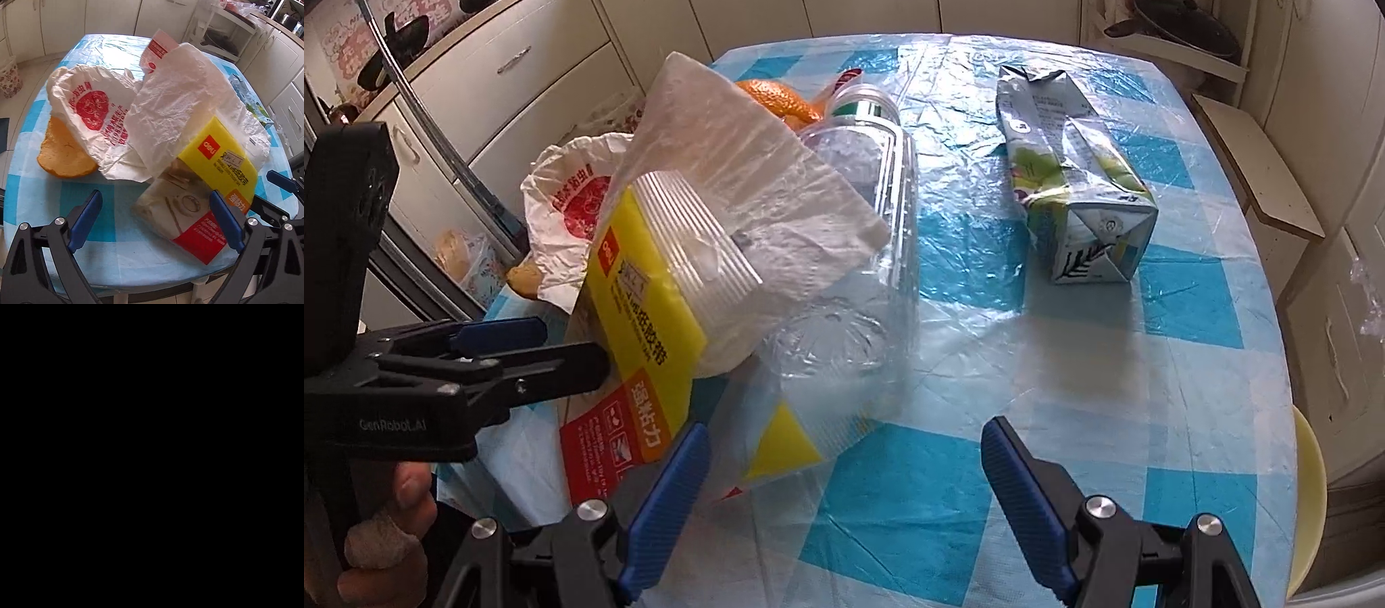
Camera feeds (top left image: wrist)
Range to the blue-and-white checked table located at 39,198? 0.106 m.
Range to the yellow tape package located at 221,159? 0.103 m.
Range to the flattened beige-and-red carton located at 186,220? 0.104 m.
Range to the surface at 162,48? 0.119 m.
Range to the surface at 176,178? 0.104 m.
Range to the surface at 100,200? 0.109 m.
